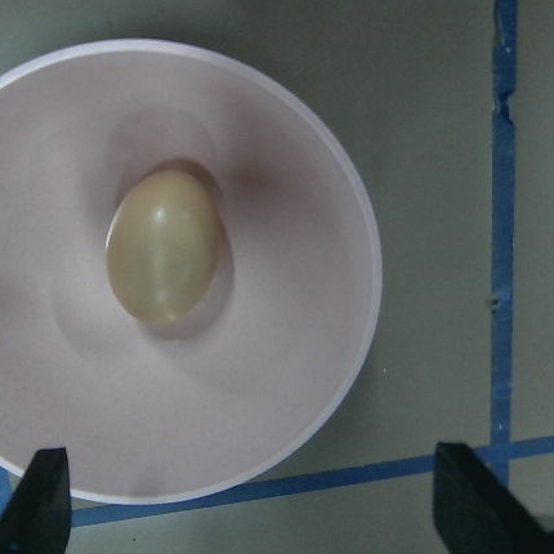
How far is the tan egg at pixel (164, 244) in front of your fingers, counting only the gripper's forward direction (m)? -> The tan egg at pixel (164, 244): 0.047 m.
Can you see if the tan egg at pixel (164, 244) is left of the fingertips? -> yes
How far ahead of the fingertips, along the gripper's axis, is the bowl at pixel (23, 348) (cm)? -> Roughly 6.1 cm ahead of the tips.
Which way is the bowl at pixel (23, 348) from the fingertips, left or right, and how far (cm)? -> For the bowl at pixel (23, 348): 7.7 cm to the left.
